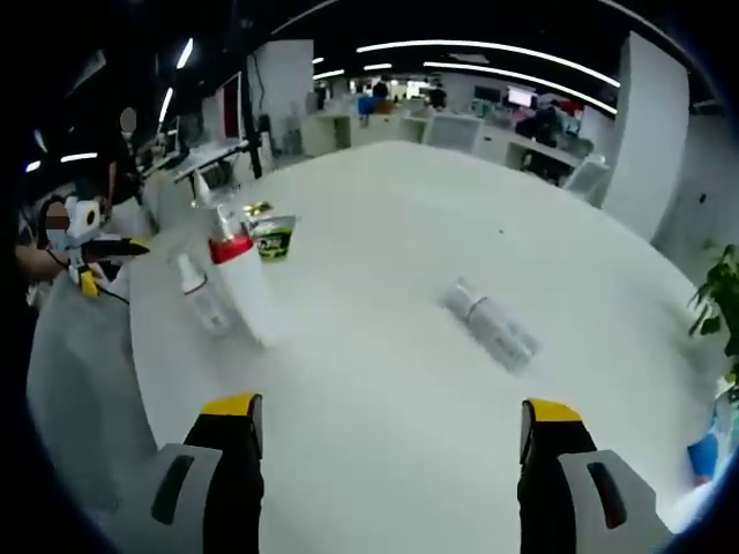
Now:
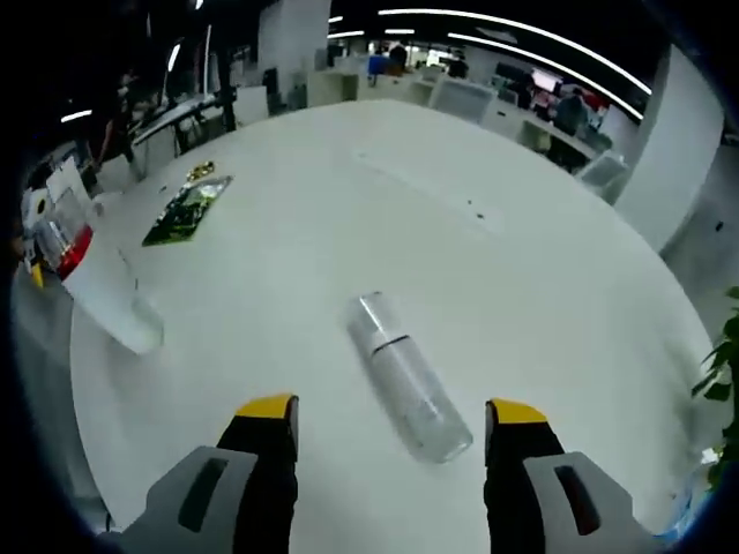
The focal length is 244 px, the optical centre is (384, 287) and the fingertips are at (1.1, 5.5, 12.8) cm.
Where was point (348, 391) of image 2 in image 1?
[457, 340]
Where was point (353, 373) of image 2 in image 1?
[457, 330]
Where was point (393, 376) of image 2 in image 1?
[486, 320]
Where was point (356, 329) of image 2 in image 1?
[453, 304]
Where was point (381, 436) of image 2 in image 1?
[485, 360]
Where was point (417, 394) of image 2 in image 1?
[502, 324]
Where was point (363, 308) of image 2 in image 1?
[458, 289]
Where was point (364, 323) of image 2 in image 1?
[459, 298]
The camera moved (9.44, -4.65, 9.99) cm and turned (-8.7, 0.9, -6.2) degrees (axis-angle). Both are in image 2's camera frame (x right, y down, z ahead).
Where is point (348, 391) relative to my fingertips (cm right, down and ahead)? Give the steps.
Match in image 1: (457, 340)
Lens distortion: too large to triangulate
Estimated depth ≈ 15.6 cm
Right of the camera ≈ -2.5 cm
Down from the camera ≈ 7.2 cm
Offset = (right, down, depth) - fingertips = (-2.5, 7.2, 15.6) - (1.1, 5.5, 12.8) = (-3.6, 1.7, 2.8) cm
Between the fingers? no
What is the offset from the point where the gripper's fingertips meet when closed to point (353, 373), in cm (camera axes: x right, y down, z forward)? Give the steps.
Match in image 1: (457, 330)
Lens distortion: small
Corrected for the turn = (457, 330) rotated by (8.7, -0.9, 6.2) degrees = (449, 300)
Parallax in x = 449 - 353 = 96 px
Pixels from centre = 449 - 384 = 65 px
Depth = (focal length · move right - pixels from centre · move ahead) / parallax = (244 · 9.44 - 65 · 9.99) / 96 = (2303.36 - 649.35) / 96 = 1654.01 / 96 = 17.2 cm
Right of the camera ≈ -2.3 cm
Down from the camera ≈ 6.4 cm
Offset = (right, down, depth) - fingertips = (-2.3, 6.4, 17.2) - (1.1, 5.5, 12.8) = (-3.4, 0.9, 4.4) cm
Between the fingers? no
